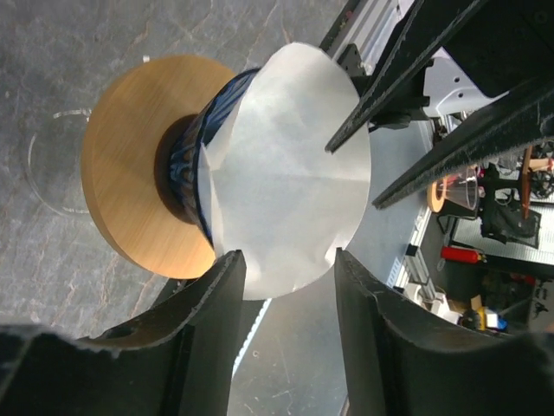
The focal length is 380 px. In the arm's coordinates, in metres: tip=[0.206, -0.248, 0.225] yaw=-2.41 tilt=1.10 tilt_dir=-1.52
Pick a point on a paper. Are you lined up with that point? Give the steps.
Paper: pixel (282, 191)
Spot straight below the gripper: (268, 251)
Error right in the image ≈ 0.006 m
Error up in the image ≈ 0.025 m
Image right, in the arm's axes = (cos(yaw), sin(yaw)) = (cos(-2.41), sin(-2.41)) = (-0.744, -0.668)
Image up, in the arm's axes = (-sin(yaw), cos(yaw)) = (0.668, -0.744)
Move = error right × image right + error up × image up = 0.006 × (-0.744, -0.668) + 0.025 × (0.668, -0.744) = (0.012, -0.023) m
New position = tip + move = (0.206, -0.248) + (0.012, -0.023) = (0.218, -0.271) m
Length of the move = √(0.012² + (-0.023)²) = 0.026 m
Lined up (within 0.02 m)? 0.026 ≥ 0.02, so no
